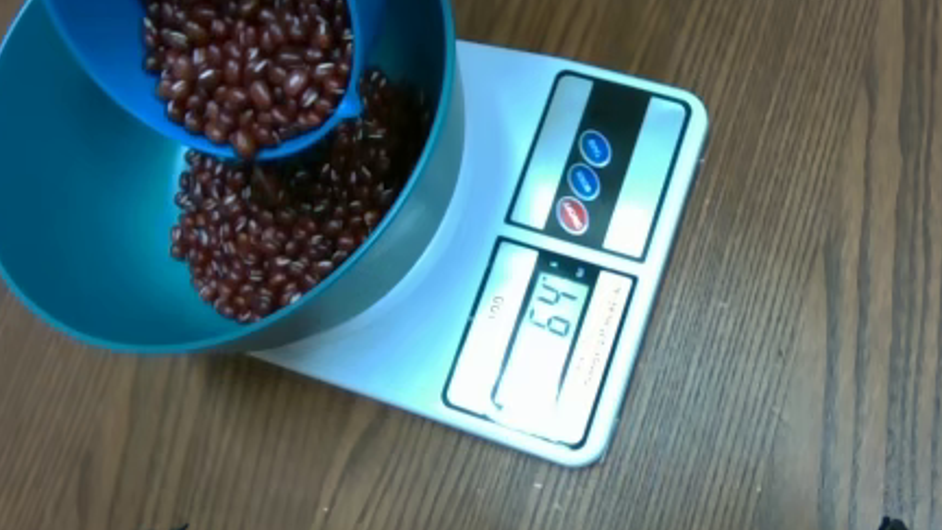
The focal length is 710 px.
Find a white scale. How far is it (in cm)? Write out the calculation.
Pixel: (493, 345)
Opposite edges: (426, 417), (546, 56)
Apparent size = √((546 - 426)² + (417 - 56)²) = 380 px
Real size ≈ 15.1 cm
Depth = focal length · real size / apparent size = 710 · 15.1 / 380 = 28.2 cm
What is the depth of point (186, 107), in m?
0.223
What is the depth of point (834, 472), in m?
0.248
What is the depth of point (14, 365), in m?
0.335
